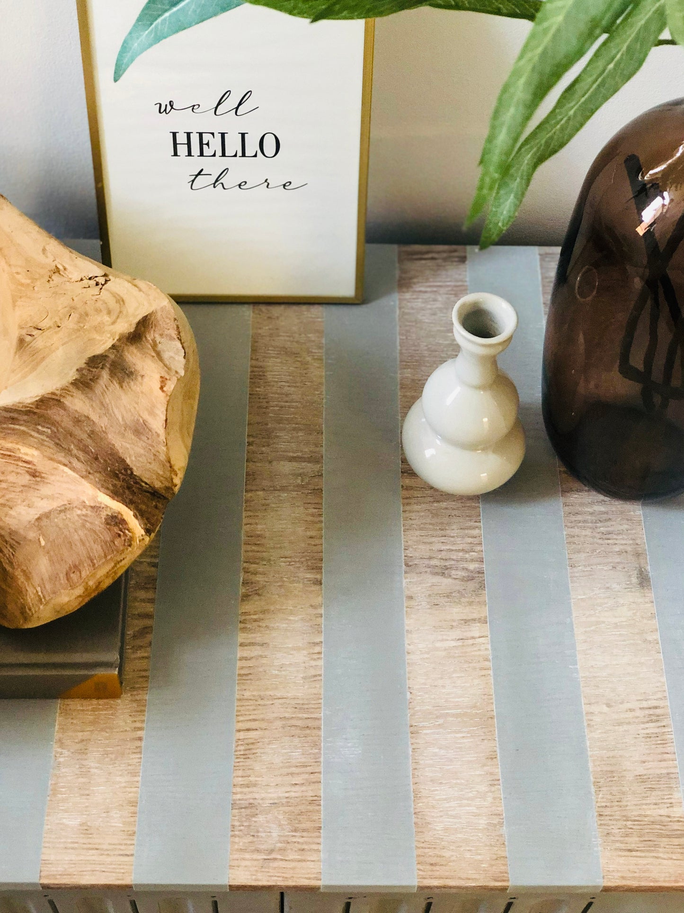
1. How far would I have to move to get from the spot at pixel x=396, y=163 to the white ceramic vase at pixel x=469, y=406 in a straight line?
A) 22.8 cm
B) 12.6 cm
A) 22.8 cm
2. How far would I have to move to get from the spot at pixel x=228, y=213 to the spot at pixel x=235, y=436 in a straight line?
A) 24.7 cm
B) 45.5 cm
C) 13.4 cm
C) 13.4 cm
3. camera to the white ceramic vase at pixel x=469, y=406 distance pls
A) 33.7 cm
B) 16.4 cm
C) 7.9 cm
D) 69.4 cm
D) 69.4 cm
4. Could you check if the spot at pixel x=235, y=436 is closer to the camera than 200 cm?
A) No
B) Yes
B) Yes
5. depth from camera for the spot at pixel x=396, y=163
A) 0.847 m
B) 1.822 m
A) 0.847 m
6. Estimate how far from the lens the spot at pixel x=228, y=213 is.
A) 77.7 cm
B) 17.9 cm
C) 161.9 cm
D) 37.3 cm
A) 77.7 cm
